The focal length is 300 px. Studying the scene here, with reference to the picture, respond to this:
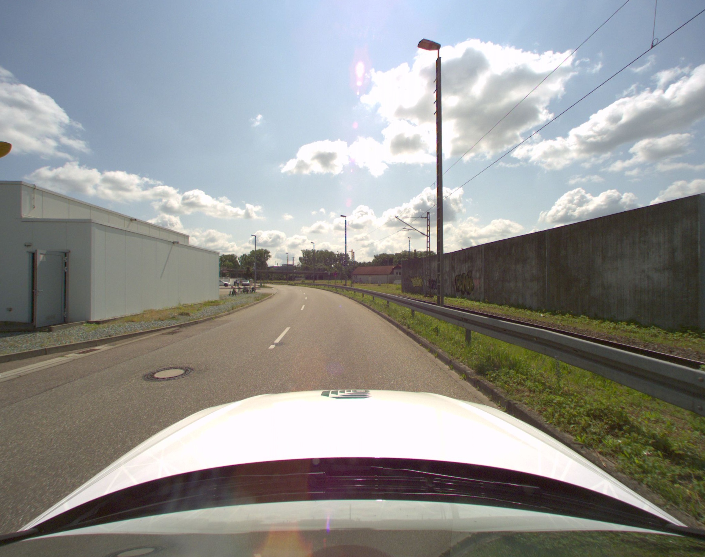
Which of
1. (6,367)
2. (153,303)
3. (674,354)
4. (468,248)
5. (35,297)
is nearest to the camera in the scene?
(6,367)

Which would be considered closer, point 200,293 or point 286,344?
point 286,344

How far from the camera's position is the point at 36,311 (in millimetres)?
9215

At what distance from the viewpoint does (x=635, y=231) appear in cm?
1081

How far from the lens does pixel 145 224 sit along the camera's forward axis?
607 inches

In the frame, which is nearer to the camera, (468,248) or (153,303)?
(153,303)

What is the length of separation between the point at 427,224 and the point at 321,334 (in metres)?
21.4

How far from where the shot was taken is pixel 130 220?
46.3ft

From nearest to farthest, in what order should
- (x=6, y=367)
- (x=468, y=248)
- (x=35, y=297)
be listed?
(x=6, y=367)
(x=35, y=297)
(x=468, y=248)

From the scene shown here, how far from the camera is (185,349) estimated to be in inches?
266

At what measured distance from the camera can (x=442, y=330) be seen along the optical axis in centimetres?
707

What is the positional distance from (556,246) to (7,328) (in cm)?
2061

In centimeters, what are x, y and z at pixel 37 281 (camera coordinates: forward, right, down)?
(946, -1049, 11)

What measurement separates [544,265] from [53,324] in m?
19.9

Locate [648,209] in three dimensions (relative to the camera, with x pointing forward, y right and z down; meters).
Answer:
(10.39, 9.92, -2.29)

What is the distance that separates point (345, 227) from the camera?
40.5 m

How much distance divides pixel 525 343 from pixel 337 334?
4.99m

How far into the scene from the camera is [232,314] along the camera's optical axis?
14.0 metres

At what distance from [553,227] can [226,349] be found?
15.3 meters

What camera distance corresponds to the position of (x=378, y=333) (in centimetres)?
830

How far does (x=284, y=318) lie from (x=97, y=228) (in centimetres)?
701

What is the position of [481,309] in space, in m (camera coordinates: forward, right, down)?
(16.46, 6.99, 1.66)

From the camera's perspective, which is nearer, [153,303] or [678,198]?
[678,198]
